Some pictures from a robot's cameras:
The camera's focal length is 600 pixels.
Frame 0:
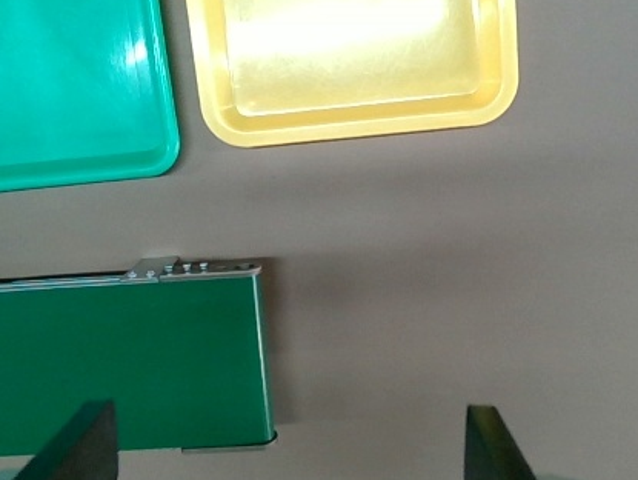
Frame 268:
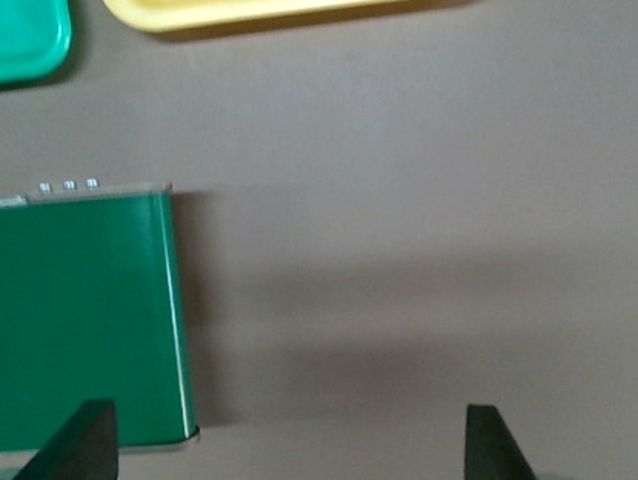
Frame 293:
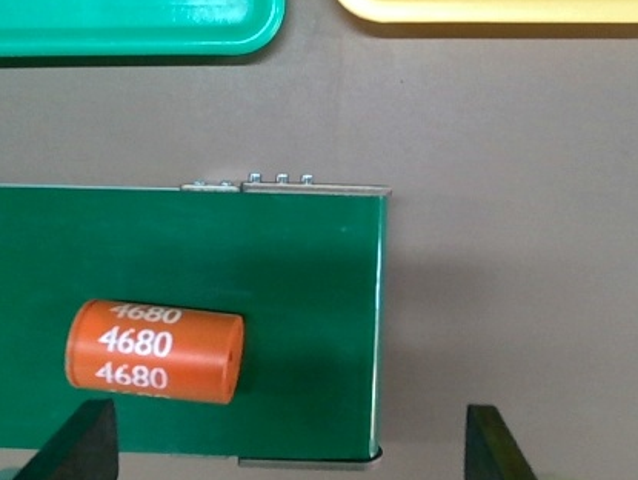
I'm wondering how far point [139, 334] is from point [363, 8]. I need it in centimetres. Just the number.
22.2

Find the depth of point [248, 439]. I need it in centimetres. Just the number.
34.2

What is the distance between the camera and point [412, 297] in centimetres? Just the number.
39.8

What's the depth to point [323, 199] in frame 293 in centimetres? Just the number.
32.2

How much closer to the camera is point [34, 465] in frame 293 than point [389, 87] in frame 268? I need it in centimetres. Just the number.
27.0

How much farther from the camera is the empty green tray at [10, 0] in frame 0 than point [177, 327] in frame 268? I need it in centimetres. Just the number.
14.3

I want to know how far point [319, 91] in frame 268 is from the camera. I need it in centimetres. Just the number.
39.6

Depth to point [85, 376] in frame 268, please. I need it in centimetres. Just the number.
36.5

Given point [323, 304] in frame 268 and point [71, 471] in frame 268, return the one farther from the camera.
point [323, 304] in frame 268

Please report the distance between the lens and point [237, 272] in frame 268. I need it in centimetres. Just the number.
41.9

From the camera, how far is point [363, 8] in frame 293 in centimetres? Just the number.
34.5

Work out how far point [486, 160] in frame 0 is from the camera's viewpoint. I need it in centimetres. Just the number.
52.2

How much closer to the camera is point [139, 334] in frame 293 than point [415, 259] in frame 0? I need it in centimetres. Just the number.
24.3

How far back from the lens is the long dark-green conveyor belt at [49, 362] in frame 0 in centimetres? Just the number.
51.0

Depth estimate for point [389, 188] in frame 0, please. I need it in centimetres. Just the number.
53.2

